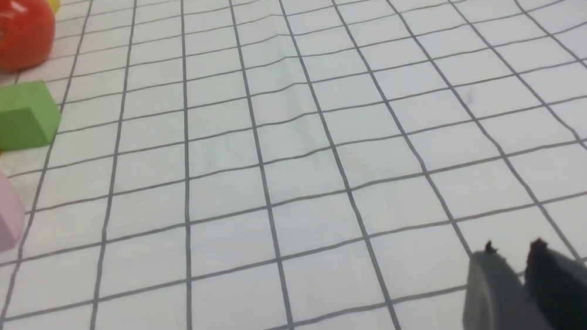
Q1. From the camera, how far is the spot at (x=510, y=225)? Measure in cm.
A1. 27.8 centimeters, roughly.

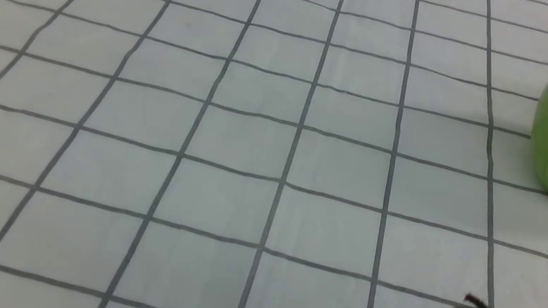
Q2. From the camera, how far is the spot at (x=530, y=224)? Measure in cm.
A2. 28.8 centimeters, roughly.

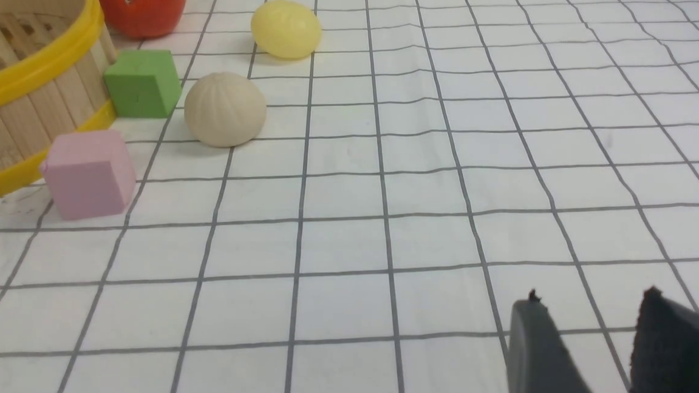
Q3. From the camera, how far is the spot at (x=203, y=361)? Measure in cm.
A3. 24.7 centimeters, roughly.

